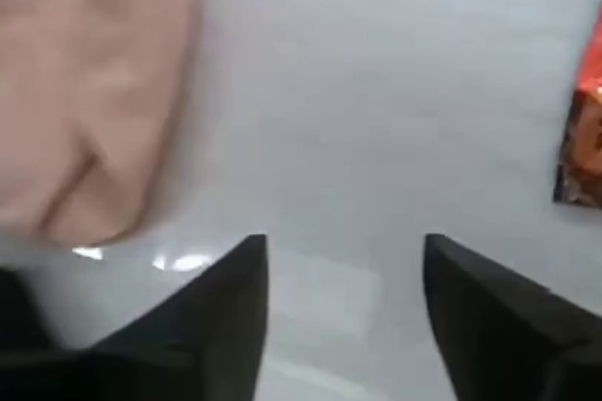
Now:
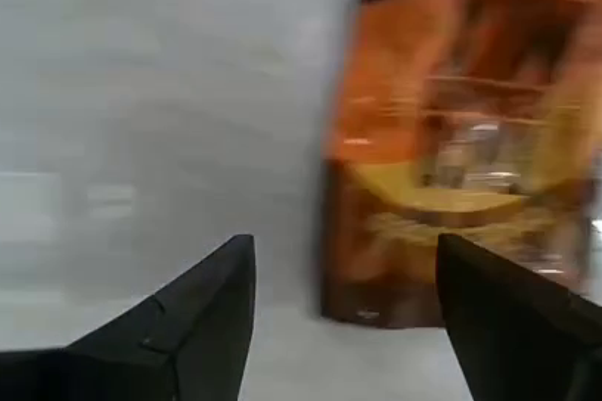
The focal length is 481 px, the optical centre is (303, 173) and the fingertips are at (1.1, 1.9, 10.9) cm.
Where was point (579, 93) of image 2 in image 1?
out of view
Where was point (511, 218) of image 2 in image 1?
out of view
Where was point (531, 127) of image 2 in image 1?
out of view
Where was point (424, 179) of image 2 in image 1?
out of view
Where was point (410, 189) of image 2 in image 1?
out of view
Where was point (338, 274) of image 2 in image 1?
[574, 168]
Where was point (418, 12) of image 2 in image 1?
out of view
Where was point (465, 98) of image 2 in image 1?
out of view
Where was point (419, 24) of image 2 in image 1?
out of view
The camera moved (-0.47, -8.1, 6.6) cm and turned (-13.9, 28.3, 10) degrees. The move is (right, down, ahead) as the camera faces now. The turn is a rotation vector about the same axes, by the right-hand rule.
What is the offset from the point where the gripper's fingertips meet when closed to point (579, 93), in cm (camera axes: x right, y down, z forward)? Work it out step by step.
Same point in image 1: out of view, so can't triangulate
Depth by eye ~ 13.0 cm
Right of the camera = (x - centre x) * depth / focal length = (579 - 303) * 13.0 / 481 = 7.5 cm
Down from the camera = (y - centre y) * depth / focal length = (93 - 173) * 13.0 / 481 = -2.2 cm
Offset = (right, down, depth) - fingertips = (7.5, -2.2, 13.0) - (1.1, 1.9, 10.9) = (6.4, -4.1, 2.1) cm
Between the fingers? no
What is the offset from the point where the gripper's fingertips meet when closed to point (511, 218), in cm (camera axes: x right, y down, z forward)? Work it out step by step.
Same point in image 1: out of view, so can't triangulate
Depth by eye ~ 13.8 cm
Right of the camera = (x - centre x) * depth / focal length = (511 - 303) * 13.8 / 481 = 6.0 cm
Down from the camera = (y - centre y) * depth / focal length = (218 - 173) * 13.8 / 481 = 1.3 cm
Offset = (right, down, depth) - fingertips = (6.0, 1.3, 13.8) - (1.1, 1.9, 10.9) = (4.9, -0.6, 2.9) cm
Between the fingers? no
